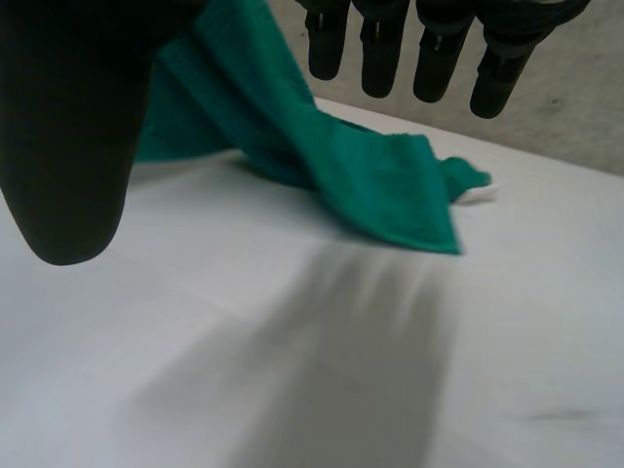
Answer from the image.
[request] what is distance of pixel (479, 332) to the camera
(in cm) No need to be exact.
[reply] 31 cm
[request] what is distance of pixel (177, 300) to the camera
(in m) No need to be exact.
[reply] 0.30 m
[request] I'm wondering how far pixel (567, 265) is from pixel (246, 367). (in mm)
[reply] 335 mm
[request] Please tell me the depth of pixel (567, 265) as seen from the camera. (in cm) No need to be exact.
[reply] 39 cm
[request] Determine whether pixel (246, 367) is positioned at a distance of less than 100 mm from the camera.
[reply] no
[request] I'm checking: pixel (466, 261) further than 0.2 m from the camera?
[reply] yes
